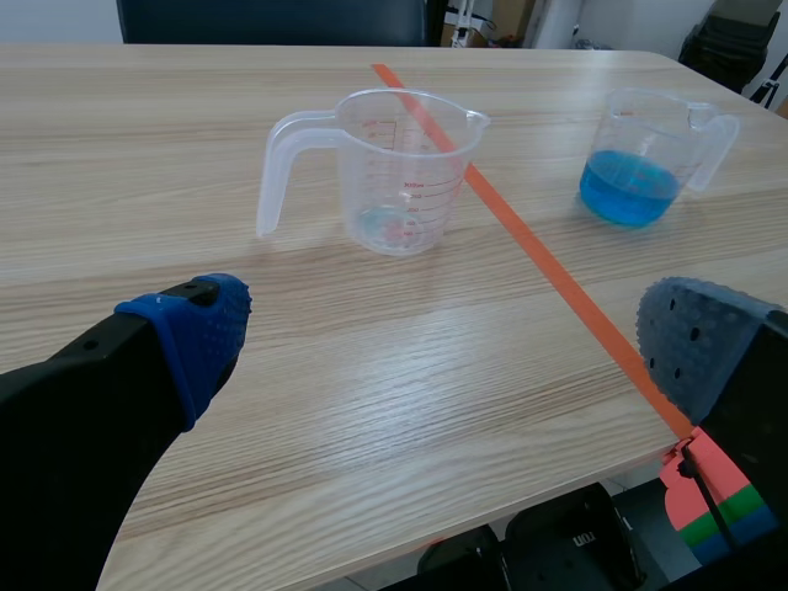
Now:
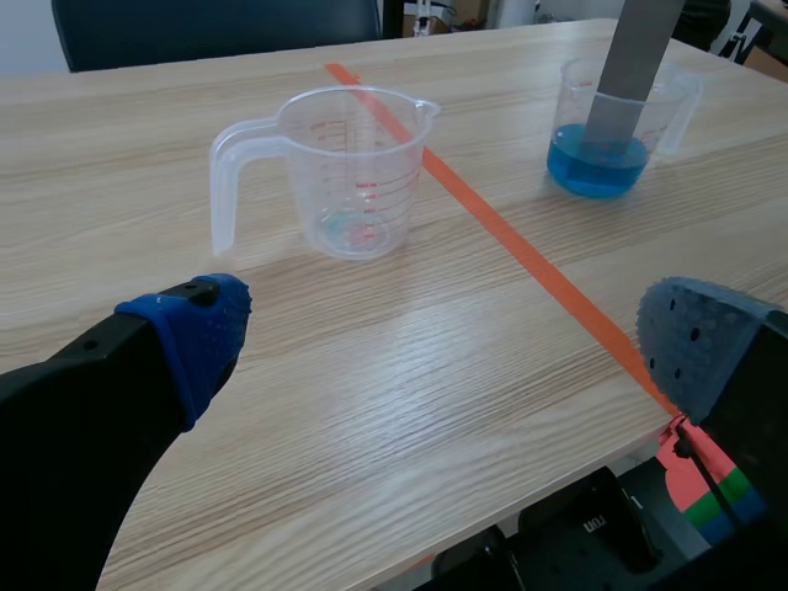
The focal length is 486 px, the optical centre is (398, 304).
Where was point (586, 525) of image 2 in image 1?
[576, 539]
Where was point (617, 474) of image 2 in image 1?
[611, 494]
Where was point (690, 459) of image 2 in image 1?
[692, 479]
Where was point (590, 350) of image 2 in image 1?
[606, 367]
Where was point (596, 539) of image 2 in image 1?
[584, 554]
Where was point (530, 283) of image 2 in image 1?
[553, 297]
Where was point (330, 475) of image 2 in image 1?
[354, 453]
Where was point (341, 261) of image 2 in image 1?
[376, 255]
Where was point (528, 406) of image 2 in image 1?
[544, 412]
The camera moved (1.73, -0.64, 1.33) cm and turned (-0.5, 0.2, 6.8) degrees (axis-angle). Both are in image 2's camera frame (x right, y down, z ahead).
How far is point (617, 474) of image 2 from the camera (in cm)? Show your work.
Match in image 1: (611, 494)
Lens distortion: small
With the camera's turn undone = (611, 494) rotated by (0.5, -0.2, -6.8) degrees = (629, 463)
Shift in x = 629 − 617 = 12 px
Pixels from centre = 629 − 398 = 231 px
Depth = (focal length × move right − pixels from centre × move ahead) / shift = (486 × 1.73 − 231 × 1.33) / 12 = (840.78 − 307.23) / 12 = 533.55 / 12 = 44.5 cm
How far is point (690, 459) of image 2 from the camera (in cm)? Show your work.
Match in image 1: (692, 479)
Lens distortion: small
With the camera's turn undone = (692, 479) rotated by (0.5, -0.2, -6.8) degrees = (707, 438)
Shift in y = 438 − 459 = -21 px
Pixels from centre = 438 − 304 = 134 px
Depth = (focal length × move down − pixels from centre × move ahead) / shift = (486 × (-0.64) − 134 × 1.33) / (-21) = (-311.04 − 178.22) / (-21) = -489.26 / (-21) = 23.3 cm
